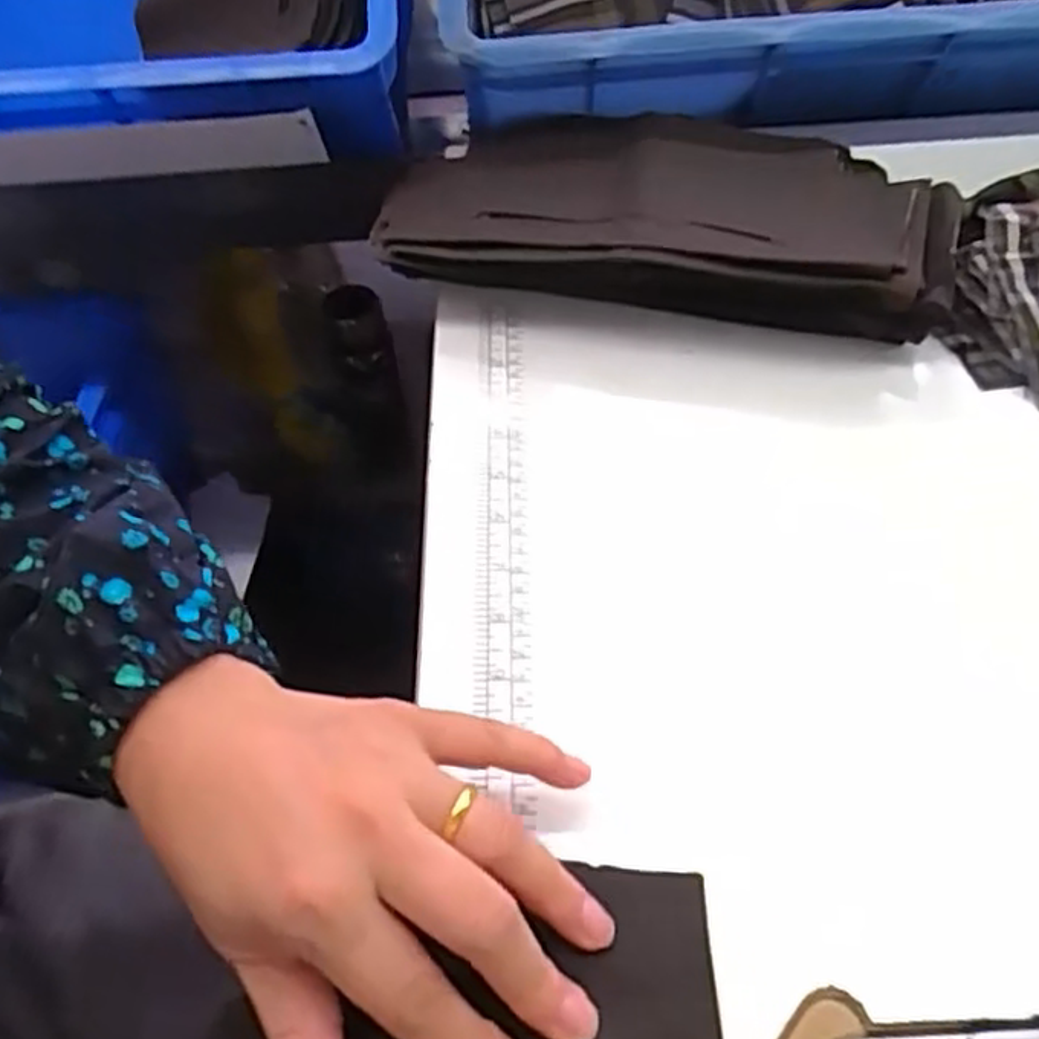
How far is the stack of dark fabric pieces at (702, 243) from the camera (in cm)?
54.5
